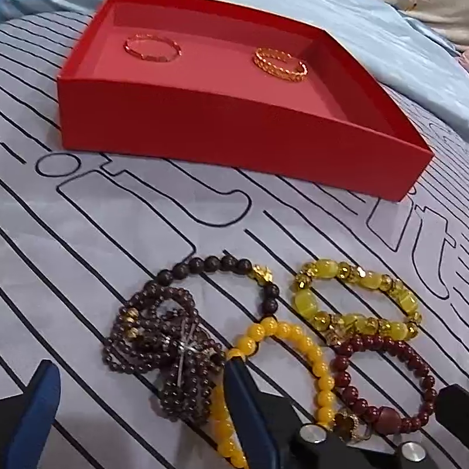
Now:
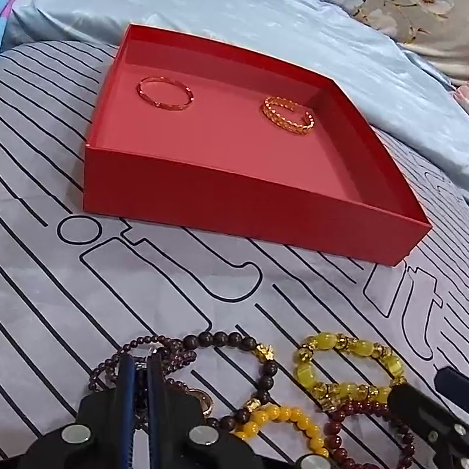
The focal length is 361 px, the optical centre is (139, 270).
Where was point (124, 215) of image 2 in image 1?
[103, 149]
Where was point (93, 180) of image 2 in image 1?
[68, 112]
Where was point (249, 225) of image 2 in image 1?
[236, 154]
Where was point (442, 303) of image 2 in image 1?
[455, 243]
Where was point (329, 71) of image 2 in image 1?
[324, 25]
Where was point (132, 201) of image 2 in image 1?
[110, 133]
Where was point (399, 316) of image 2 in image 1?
[408, 251]
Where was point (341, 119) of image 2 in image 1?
[335, 66]
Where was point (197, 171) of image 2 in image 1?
[170, 93]
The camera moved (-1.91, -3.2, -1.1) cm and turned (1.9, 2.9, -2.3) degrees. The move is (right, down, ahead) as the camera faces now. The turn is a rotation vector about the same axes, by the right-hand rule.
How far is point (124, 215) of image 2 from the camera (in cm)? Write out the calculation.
In image 1: (103, 149)
Lens distortion: too large to triangulate
Depth ~ 21.2 cm
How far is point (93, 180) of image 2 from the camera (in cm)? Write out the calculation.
In image 1: (68, 112)
Lens distortion: too large to triangulate
Depth ~ 19.0 cm
